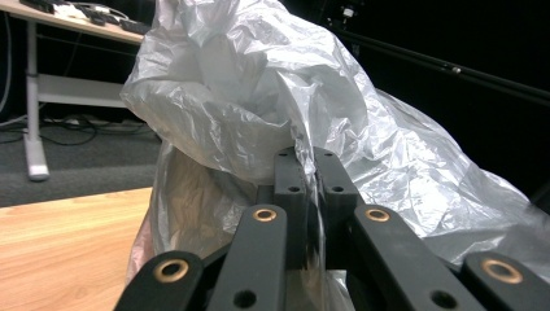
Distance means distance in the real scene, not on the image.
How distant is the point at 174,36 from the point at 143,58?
22 mm

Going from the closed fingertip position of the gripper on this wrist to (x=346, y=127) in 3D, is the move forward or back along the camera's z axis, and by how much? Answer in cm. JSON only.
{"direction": "forward", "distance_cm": 2.8}

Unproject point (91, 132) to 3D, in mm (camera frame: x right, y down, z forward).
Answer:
(-1174, -148, 1785)

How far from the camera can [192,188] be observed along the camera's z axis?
14.5cm

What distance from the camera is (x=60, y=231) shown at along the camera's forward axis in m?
0.383

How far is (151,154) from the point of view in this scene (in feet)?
5.910

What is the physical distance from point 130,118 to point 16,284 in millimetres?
1985

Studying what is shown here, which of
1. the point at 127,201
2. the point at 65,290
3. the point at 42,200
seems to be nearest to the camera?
the point at 65,290

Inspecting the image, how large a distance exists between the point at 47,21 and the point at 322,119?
4.325 ft

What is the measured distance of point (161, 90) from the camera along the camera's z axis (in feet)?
0.446

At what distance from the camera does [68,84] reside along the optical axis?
1.499 metres

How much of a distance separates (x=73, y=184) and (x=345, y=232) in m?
1.606

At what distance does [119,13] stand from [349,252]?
6.116 ft

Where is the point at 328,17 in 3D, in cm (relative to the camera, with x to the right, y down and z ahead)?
(26.2, -68.1, 137.7)

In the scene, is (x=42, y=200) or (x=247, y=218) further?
(x=42, y=200)

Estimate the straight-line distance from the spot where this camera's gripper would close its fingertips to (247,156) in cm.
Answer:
2.4

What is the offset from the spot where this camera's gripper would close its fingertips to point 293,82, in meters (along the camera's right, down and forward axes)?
(-0.002, -0.038, 0.003)

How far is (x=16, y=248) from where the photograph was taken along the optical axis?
1.127ft

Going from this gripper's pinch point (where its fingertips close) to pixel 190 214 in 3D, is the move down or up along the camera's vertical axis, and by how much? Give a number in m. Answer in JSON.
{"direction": "down", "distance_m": 0.023}

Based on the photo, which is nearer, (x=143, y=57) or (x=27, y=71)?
(x=143, y=57)

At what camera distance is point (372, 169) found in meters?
0.133

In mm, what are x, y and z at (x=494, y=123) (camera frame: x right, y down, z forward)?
(694, -102, 883)

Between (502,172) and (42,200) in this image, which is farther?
(42,200)

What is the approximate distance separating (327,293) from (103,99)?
188.2 cm

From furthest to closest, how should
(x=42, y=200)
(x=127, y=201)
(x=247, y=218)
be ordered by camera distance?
1. (x=42, y=200)
2. (x=127, y=201)
3. (x=247, y=218)

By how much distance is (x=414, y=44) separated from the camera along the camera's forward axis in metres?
1.098

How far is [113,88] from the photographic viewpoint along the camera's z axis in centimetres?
164.6
